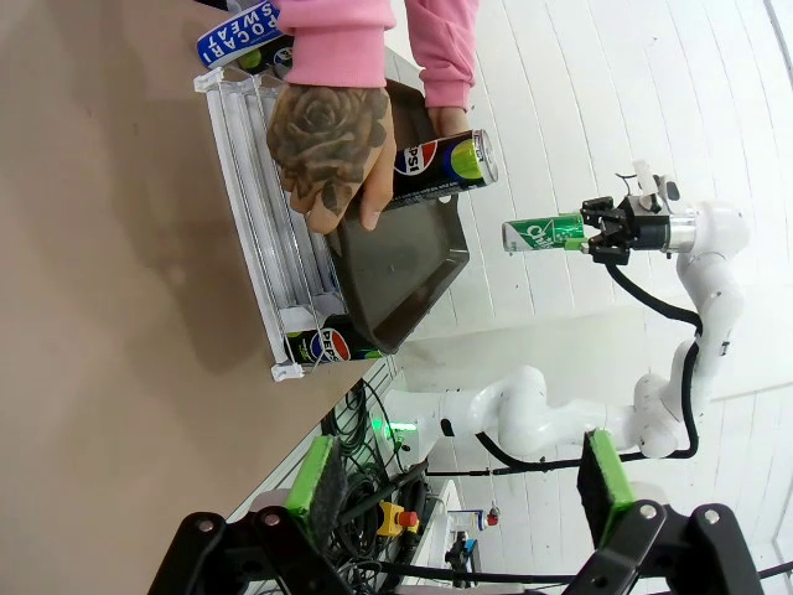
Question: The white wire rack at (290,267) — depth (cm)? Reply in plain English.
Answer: 57.6 cm or so.

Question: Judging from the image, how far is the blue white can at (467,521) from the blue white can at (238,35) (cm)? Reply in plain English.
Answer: Best guess: 126.7 cm.

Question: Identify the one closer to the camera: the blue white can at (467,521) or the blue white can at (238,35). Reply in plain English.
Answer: The blue white can at (238,35) is closest.

